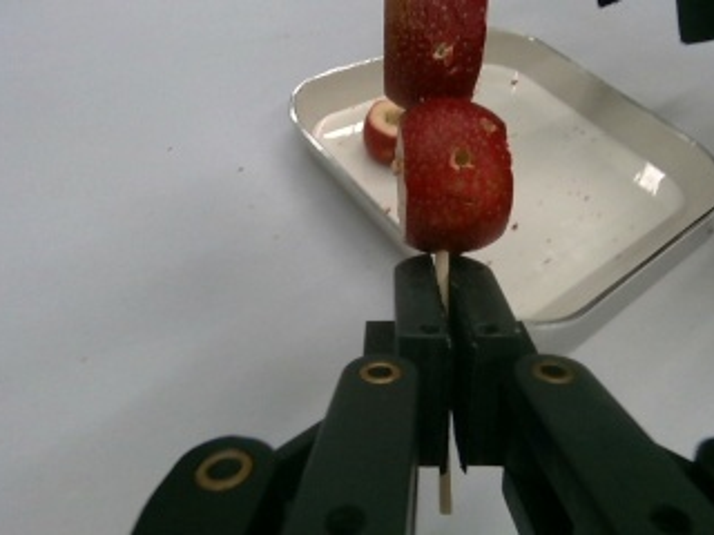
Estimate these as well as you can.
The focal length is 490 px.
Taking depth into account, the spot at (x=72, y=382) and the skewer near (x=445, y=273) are 11.9 cm apart.
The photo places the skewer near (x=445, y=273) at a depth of 8.6 cm.
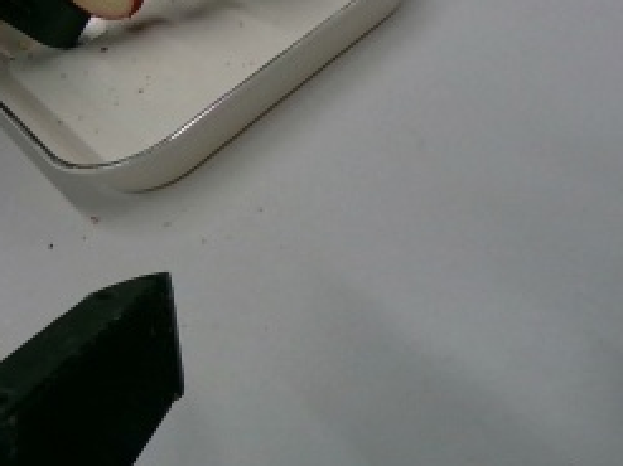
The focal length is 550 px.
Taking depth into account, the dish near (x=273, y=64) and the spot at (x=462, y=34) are 6.8 cm apart.
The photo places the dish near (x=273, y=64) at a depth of 17.4 cm.
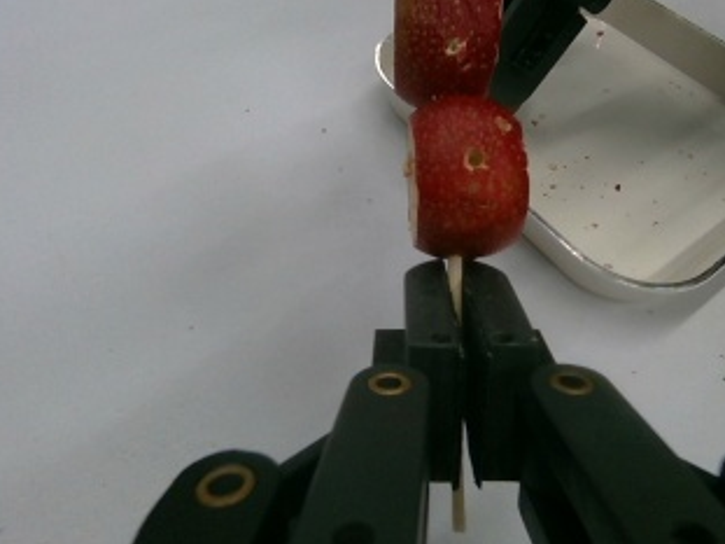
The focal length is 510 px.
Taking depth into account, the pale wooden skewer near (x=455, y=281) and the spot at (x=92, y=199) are 14.1 cm apart.
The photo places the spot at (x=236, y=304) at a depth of 15.5 cm.
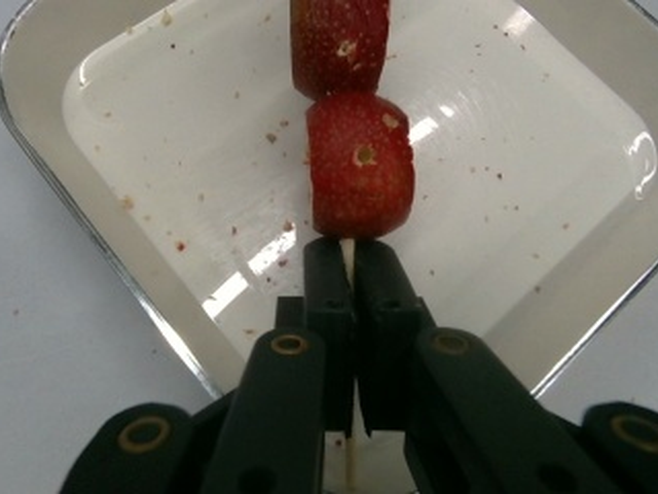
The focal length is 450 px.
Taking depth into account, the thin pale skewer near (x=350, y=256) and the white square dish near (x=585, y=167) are 8.2 cm apart.
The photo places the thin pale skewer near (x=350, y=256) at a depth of 9.5 cm.
